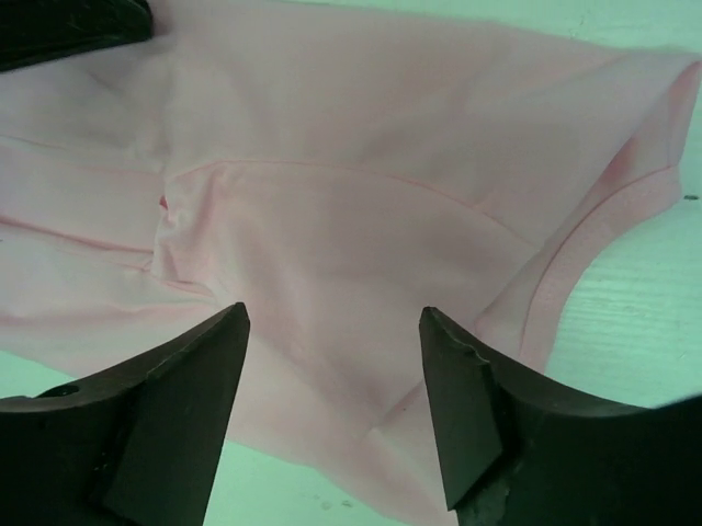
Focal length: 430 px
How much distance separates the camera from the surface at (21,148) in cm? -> The camera is separated from the surface at (21,148) by 26.7 cm.
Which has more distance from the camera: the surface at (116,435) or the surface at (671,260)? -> As for the surface at (671,260) and the surface at (116,435), the farther away is the surface at (671,260).
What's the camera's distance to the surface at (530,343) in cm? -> The surface at (530,343) appears at a camera distance of 19.5 cm.
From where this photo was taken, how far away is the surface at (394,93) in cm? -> From the lens, the surface at (394,93) is about 18.6 cm away.
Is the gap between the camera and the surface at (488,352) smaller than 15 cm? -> Yes
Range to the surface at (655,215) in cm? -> Seen from the camera, the surface at (655,215) lies at a depth of 16.6 cm.
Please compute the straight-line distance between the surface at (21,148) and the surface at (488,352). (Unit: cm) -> The distance separating the surface at (21,148) and the surface at (488,352) is roughly 30.6 cm.
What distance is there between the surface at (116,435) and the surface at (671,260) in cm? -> The Euclidean distance from the surface at (116,435) to the surface at (671,260) measures 19.4 cm.
